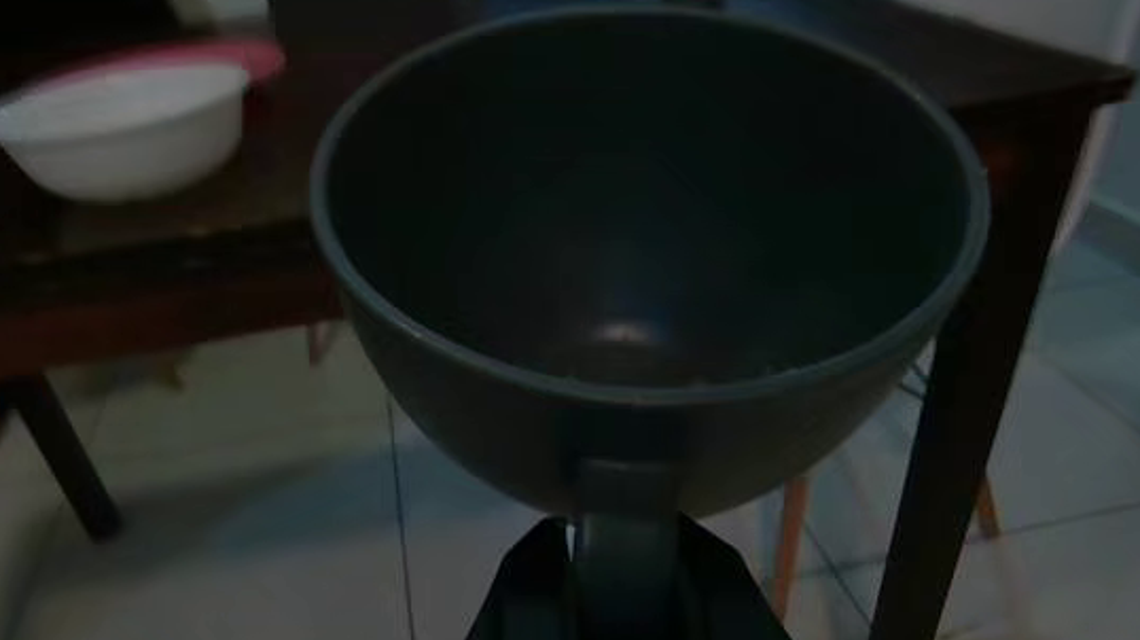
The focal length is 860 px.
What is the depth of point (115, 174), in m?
0.47
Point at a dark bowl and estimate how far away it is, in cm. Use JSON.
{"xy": [655, 240], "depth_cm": 15.6}
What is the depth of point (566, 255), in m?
0.16
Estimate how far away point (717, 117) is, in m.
0.14
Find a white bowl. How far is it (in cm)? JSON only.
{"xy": [134, 134], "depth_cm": 44.7}
